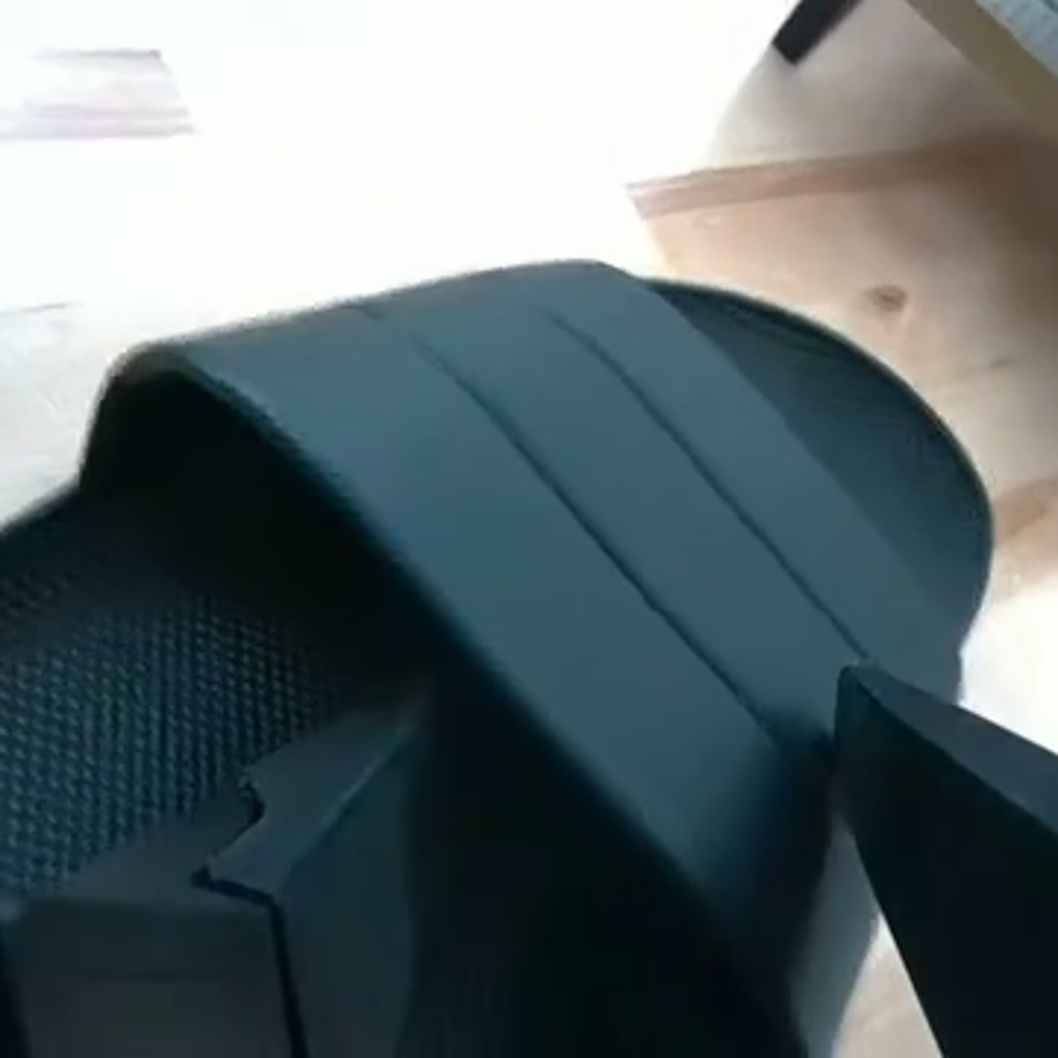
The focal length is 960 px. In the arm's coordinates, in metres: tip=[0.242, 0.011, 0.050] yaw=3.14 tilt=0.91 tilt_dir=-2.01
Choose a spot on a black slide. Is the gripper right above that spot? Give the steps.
Black slide: at (310, 762)
Spot straight below the gripper: (646, 703)
Gap right in the picture ≈ -0.040 m
Gap up in the picture ≈ -0.013 m
Picture right, in the arm's axes = (cos(yaw), sin(yaw)) = (cos(3.14), sin(3.14)) = (-1.000, 0.002)
Picture up, in the arm's axes = (-sin(yaw), cos(yaw)) = (-0.002, -1.000)
Move = gap right * picture right + gap up * picture up = -0.040 * (-1.000, 0.002) + (-0.013) * (-0.002, -1.000) = (0.040, 0.013) m
Target = tip + move = (0.242, 0.011) + (0.040, 0.013) = (0.282, 0.024) m
Distance to move = sqrt(0.040^2 + 0.013^2) = 0.042 m
Lined up (within 0.02 m)? 0.042 >= 0.02, so no
